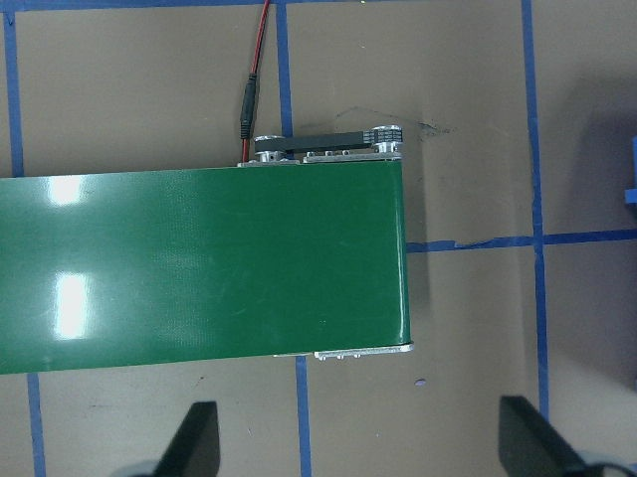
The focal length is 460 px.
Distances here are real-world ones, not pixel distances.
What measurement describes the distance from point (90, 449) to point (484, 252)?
0.41 meters

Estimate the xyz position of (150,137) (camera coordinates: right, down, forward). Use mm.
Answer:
(-158, -89, 419)

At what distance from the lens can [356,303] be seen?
372 millimetres

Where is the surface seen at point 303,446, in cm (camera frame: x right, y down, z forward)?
(-2.0, 20.2, 43.8)

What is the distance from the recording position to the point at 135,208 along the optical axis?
356 millimetres

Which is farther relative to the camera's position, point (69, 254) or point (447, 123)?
point (447, 123)

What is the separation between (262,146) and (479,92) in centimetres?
21.8

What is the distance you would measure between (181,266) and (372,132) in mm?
186

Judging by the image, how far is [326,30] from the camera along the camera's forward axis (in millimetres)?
429

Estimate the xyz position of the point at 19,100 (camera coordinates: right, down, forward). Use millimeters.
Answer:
(-273, -121, 409)

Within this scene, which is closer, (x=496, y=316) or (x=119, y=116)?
(x=119, y=116)

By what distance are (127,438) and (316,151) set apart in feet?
1.03

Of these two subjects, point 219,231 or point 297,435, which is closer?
point 219,231

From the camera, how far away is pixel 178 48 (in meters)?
0.42

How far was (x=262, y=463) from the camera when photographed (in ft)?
1.43

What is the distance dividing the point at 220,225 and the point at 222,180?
35mm

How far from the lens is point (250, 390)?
43.3 centimetres

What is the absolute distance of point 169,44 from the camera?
1.371 feet

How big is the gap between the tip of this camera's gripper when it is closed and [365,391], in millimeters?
297

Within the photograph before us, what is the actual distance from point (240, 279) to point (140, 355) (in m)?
0.10

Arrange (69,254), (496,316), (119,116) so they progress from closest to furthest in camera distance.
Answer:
(69,254) → (119,116) → (496,316)

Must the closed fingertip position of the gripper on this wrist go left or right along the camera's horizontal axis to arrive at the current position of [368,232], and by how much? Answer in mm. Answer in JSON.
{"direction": "right", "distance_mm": 25}

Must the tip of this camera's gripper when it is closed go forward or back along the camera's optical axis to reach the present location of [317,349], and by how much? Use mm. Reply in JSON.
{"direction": "forward", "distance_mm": 209}

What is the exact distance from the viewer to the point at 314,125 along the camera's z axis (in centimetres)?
43.0

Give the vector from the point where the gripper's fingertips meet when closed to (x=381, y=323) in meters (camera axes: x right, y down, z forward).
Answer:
(0.036, 0.011, 0.214)

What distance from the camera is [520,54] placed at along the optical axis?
444 millimetres

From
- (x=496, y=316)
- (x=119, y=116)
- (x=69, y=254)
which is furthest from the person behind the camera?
(x=496, y=316)
